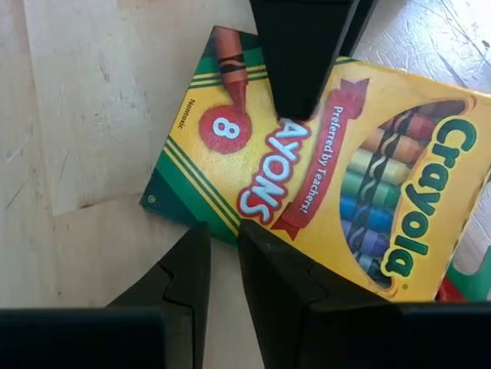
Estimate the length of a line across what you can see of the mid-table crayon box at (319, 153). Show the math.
Actual size: about 9.0 cm
Opposite edges: (182, 105), (473, 208)
Size in the image = sqrt((473 - 182)^2 + (208 - 105)^2) = 309 px
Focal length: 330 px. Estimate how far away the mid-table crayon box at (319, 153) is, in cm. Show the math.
Depth = focal length * actual size / size in the image = 330 * 9.0 / 309 = 9.6 cm
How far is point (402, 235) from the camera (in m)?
0.09
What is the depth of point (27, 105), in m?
0.13
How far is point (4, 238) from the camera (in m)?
0.11
